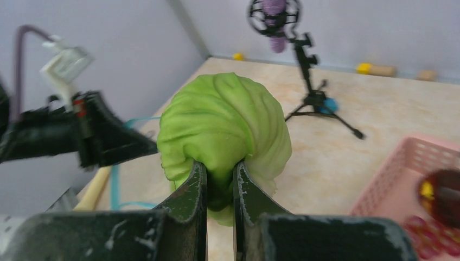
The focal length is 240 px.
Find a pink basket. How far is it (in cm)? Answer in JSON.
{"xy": [423, 154], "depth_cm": 34.5}
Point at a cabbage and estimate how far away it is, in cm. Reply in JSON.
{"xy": [222, 125], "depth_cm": 12.8}
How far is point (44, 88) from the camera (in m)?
0.69
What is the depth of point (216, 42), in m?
0.93
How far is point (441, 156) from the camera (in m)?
0.33
